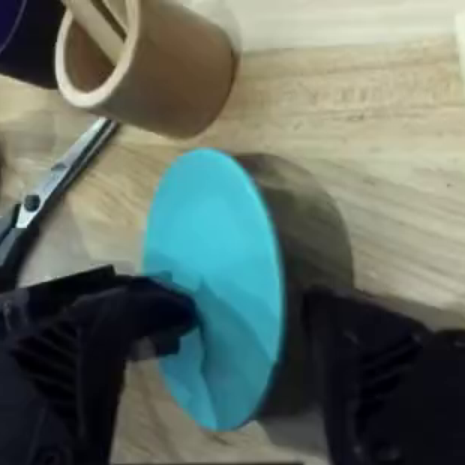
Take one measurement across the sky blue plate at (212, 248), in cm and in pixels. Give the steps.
Real size ≈ 11.0 cm
Edges: (192, 152), (241, 425)
Size in the image = √((241 − 192)² + (425 − 152)²) = 277 px
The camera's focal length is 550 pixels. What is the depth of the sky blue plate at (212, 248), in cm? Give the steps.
Distance = focal length × real size ÷ size in the image = 550 × 11.0 ÷ 277 = 21.8 cm
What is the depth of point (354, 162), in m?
0.210
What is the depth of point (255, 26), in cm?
24.8
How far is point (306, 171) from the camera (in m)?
0.225
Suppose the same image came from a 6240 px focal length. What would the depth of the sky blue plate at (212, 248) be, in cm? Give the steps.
Distance = focal length × real size ÷ size in the image = 6240 × 11.0 ÷ 277 = 247.8 cm
